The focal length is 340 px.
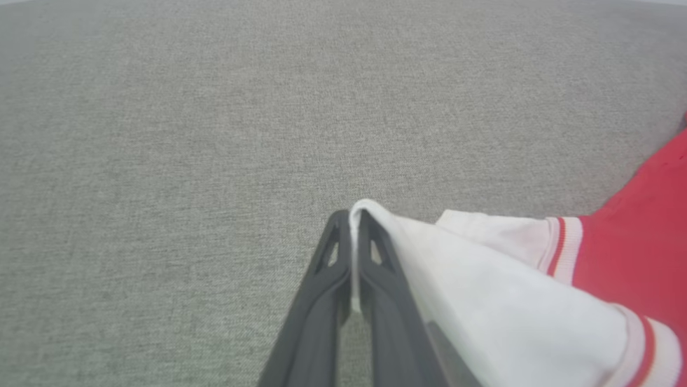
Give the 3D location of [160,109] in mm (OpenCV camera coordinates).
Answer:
(-112, -52, 220)

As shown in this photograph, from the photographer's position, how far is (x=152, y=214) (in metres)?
0.175

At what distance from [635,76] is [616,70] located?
0.015 m

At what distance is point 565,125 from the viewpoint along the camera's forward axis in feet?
0.709

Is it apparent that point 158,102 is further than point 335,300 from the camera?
Yes

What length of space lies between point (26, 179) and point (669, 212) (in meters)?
0.351

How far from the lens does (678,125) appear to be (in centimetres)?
22.0

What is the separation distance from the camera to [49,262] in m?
0.161

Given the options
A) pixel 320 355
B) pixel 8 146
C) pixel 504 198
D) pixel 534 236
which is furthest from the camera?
pixel 8 146

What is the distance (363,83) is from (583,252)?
0.168m

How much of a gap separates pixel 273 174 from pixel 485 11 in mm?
273

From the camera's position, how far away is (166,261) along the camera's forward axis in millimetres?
161

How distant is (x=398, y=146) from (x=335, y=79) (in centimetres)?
7.4

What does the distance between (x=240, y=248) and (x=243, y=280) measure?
16 millimetres

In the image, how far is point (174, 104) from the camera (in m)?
0.224

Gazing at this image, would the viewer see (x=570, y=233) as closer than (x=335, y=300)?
No

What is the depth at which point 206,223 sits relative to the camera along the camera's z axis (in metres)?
0.173

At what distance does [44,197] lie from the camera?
18.2cm

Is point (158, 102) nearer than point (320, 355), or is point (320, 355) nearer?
point (320, 355)

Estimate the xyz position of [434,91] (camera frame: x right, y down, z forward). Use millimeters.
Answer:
(64, -71, 234)

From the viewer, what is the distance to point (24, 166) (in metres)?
0.195

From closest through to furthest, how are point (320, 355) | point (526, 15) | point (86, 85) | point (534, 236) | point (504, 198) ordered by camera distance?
point (320, 355)
point (534, 236)
point (504, 198)
point (86, 85)
point (526, 15)

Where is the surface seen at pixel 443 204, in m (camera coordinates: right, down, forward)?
(0.054, 0.006, 0.180)
